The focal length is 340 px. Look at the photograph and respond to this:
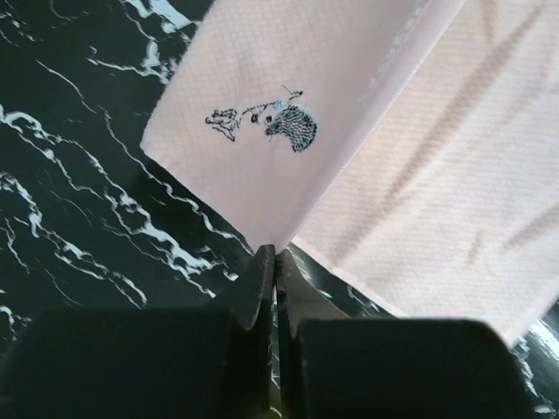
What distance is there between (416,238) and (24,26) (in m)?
0.33

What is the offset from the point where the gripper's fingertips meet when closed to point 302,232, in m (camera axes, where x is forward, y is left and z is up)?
(0.119, -0.019, 0.004)

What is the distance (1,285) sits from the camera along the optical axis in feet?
0.96

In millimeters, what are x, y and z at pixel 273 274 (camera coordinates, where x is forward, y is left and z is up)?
(113, 2, -20)

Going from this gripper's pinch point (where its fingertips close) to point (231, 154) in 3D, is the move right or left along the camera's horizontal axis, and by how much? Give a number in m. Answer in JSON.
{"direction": "left", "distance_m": 0.026}

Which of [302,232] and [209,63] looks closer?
[209,63]

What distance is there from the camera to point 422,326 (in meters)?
0.03

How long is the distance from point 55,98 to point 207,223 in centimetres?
14.7

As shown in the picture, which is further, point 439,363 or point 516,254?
point 516,254

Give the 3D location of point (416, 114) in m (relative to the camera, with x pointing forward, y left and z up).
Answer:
(0.244, -0.097, 0.071)

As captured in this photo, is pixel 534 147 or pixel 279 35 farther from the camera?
pixel 534 147

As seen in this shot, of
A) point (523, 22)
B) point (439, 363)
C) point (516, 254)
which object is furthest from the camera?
point (516, 254)

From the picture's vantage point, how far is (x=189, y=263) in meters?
0.28

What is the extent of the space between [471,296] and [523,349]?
71mm

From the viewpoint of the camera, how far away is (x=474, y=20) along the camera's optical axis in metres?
0.23

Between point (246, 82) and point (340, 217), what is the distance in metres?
0.13

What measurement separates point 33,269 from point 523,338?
1.366 feet

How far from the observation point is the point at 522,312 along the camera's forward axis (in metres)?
0.27

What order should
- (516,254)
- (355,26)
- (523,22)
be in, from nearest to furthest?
(355,26)
(523,22)
(516,254)

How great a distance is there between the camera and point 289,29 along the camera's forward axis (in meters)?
0.18

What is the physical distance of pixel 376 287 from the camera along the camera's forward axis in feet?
0.90

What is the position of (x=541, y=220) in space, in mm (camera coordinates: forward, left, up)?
(255, -197, -6)

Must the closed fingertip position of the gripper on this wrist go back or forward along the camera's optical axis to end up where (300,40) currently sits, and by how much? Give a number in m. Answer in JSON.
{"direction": "forward", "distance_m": 0.026}

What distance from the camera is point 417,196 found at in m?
0.26

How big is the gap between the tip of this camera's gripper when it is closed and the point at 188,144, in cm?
9.0

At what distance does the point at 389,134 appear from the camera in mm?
248

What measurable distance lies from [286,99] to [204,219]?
0.421ft
